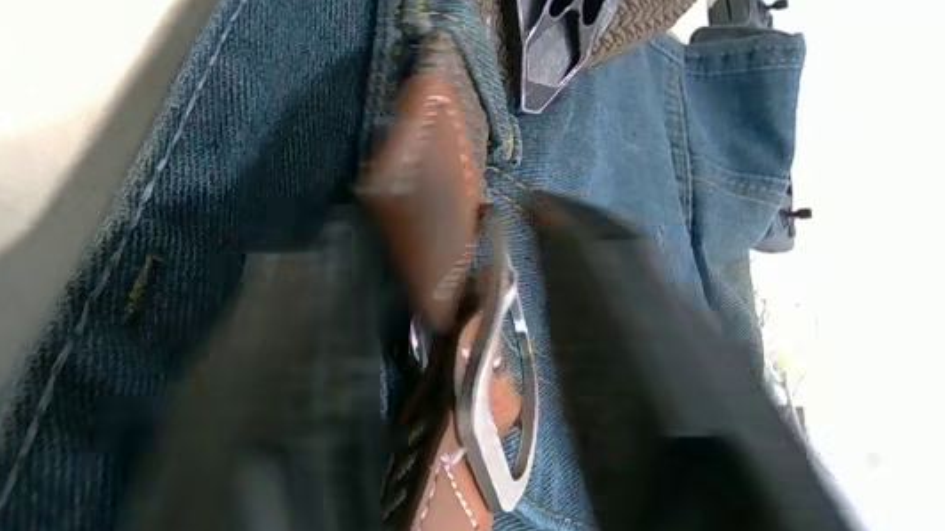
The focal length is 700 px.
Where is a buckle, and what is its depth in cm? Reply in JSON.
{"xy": [500, 476], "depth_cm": 10.7}
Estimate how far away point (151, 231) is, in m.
0.092
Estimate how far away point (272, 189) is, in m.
0.106
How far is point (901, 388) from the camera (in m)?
0.618
